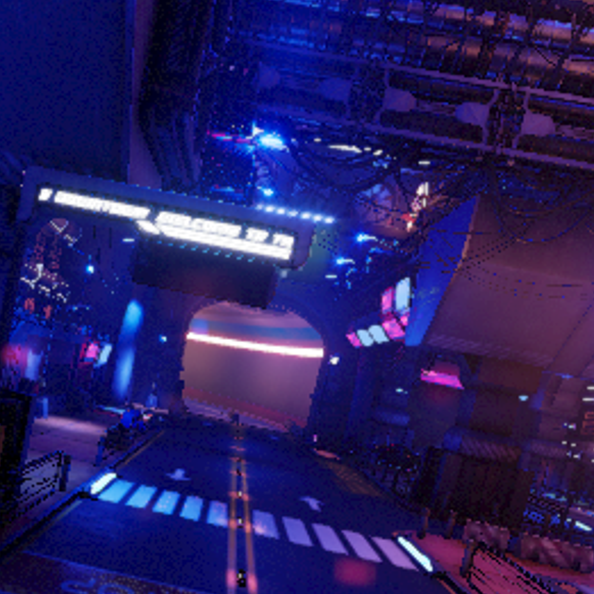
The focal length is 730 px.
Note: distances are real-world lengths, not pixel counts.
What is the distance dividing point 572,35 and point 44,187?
21.7 metres

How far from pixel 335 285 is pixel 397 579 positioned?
135 ft

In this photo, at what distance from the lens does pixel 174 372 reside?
205 feet

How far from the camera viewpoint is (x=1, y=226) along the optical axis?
15.5 meters

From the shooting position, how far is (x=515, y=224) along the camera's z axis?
33.2m

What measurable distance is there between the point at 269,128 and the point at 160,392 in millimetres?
36538

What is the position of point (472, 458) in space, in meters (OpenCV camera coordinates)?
(7.97, 7.79, 35.32)

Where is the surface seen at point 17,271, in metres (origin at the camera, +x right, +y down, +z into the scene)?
(-5.20, -0.46, 13.15)

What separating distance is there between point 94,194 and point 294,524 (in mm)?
14474

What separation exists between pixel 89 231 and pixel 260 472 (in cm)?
3403

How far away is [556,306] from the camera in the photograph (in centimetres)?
3398

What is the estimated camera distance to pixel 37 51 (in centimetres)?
1351

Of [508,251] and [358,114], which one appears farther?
[508,251]

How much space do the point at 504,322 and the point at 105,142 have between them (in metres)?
24.1

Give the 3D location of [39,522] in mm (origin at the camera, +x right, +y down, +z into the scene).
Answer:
(-6012, 5236, 15719)

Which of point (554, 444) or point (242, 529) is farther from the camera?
point (554, 444)

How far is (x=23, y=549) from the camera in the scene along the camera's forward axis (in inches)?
544

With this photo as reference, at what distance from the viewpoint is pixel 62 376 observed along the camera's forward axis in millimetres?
40863

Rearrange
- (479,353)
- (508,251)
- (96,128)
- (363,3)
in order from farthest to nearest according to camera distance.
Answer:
(479,353) > (508,251) > (363,3) > (96,128)

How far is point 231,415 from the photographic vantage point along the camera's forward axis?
7248 cm

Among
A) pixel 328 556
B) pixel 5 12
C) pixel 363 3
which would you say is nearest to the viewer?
pixel 5 12

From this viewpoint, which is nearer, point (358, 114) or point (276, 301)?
point (358, 114)

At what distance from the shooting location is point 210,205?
13529 mm
